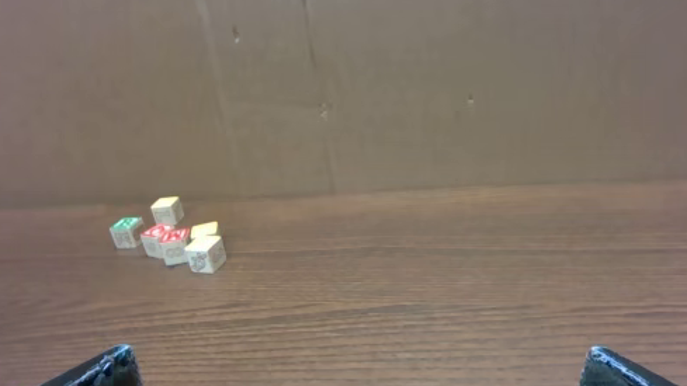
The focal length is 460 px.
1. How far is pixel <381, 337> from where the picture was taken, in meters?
0.37 meters
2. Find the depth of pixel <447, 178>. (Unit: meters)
0.61 meters
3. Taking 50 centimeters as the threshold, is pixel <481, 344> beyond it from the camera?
No
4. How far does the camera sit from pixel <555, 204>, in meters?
0.54 meters
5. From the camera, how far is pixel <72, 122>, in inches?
28 inches
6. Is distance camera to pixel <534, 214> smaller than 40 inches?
Yes
